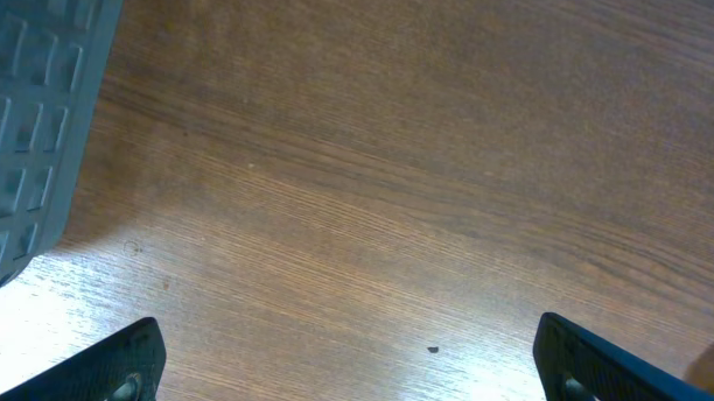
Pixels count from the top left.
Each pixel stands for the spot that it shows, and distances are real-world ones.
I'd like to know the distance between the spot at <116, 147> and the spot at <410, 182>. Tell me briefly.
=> Roughly 21.5 cm in a straight line.
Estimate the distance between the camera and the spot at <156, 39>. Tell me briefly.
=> 26.5 cm.
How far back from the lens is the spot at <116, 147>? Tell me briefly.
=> Depth: 27.0 cm.
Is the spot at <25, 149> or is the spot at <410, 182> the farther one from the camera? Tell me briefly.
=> Farther: the spot at <410, 182>
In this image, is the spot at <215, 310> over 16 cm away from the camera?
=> yes
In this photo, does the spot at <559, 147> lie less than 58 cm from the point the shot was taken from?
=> yes
